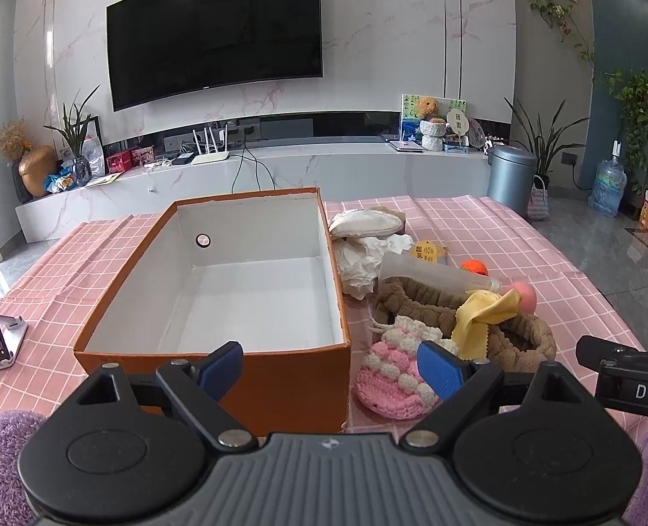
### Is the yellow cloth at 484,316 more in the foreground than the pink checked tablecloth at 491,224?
yes

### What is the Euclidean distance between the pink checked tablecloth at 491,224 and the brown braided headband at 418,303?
about 375 millimetres

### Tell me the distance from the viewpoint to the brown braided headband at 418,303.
about 344 millimetres

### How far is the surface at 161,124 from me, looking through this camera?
about 1610 millimetres

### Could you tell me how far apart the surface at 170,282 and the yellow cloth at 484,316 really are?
about 390 millimetres

